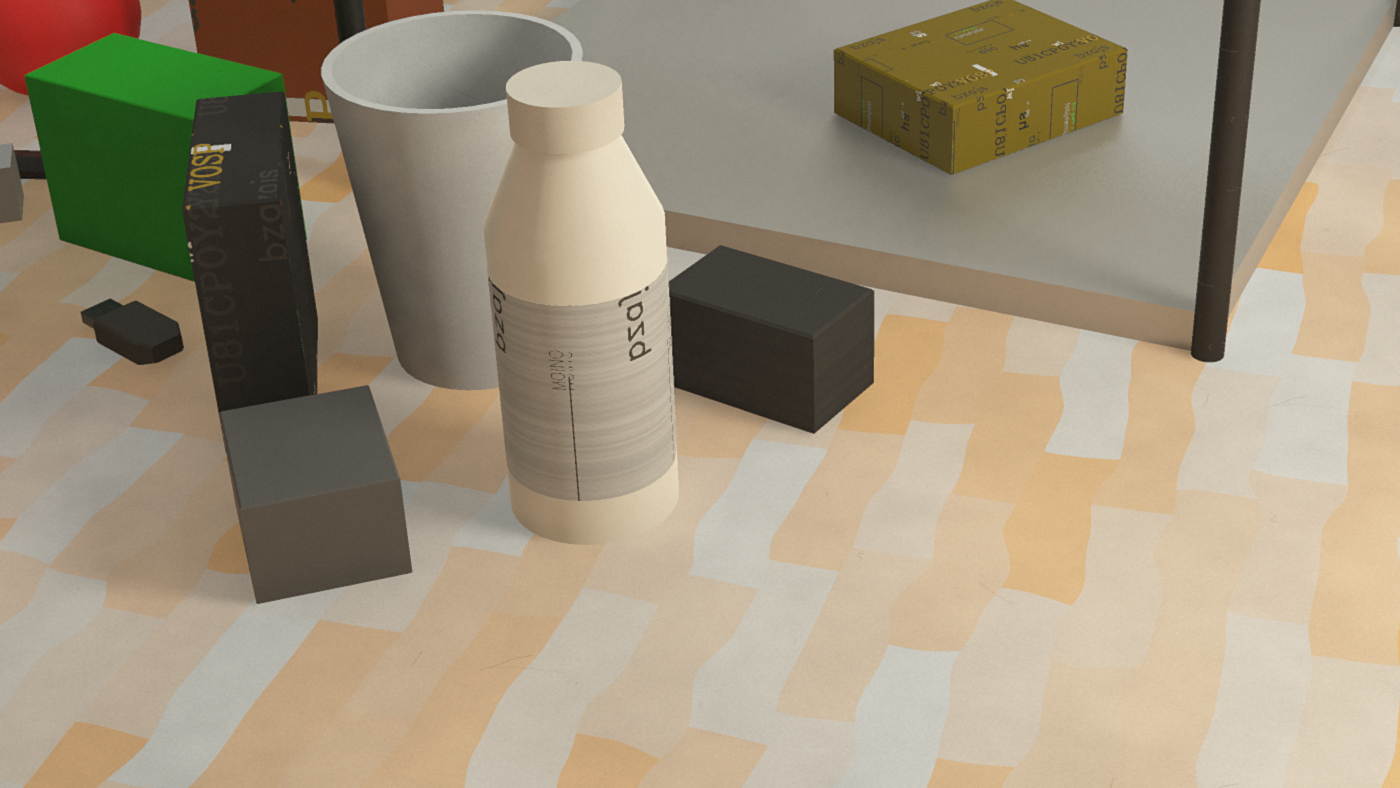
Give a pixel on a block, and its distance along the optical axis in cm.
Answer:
(771, 337), 64.6 cm

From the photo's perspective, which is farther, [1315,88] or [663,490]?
[1315,88]

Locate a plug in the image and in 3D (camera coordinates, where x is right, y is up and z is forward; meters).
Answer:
(134,331), at (-0.183, 0.020, 0.705)

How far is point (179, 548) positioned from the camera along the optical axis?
0.617 meters

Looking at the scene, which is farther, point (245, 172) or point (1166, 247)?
point (1166, 247)

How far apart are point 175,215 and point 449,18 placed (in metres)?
0.127

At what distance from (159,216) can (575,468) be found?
226mm

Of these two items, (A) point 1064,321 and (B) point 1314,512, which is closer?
(B) point 1314,512

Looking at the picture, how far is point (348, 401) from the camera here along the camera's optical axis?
0.620m

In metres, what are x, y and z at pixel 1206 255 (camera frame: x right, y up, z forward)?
(0.154, 0.042, 0.665)

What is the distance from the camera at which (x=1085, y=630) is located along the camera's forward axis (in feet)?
1.870

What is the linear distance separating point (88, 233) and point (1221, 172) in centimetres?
39.2

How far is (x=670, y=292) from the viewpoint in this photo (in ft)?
2.176

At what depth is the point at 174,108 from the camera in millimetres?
720

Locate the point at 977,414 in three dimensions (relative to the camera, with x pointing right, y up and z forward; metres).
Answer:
(0.084, -0.006, 0.662)

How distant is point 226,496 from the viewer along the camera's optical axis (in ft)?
2.096

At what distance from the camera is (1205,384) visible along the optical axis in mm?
671

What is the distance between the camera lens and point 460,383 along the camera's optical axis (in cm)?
68.3

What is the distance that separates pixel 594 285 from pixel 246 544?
0.383ft
